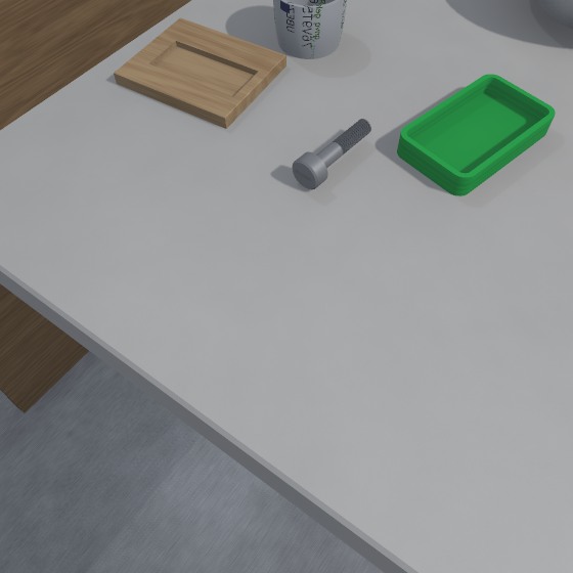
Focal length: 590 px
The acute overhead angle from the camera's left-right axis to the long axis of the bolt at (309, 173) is 48°.
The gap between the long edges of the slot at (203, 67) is 30 millimetres.
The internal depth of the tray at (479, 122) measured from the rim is 11 millimetres.
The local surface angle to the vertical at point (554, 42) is 90°.
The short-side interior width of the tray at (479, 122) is 45 millimetres.
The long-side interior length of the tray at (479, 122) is 80 millimetres.
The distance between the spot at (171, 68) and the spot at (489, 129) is 207 millimetres.
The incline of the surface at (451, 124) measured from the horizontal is 0°.
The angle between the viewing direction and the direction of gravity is 34°.
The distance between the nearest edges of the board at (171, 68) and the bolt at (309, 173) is 58 millimetres.
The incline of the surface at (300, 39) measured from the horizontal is 85°.
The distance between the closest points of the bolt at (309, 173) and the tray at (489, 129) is 17 millimetres.
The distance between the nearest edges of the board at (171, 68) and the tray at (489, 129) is 98 millimetres.
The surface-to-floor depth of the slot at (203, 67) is 4 millimetres.
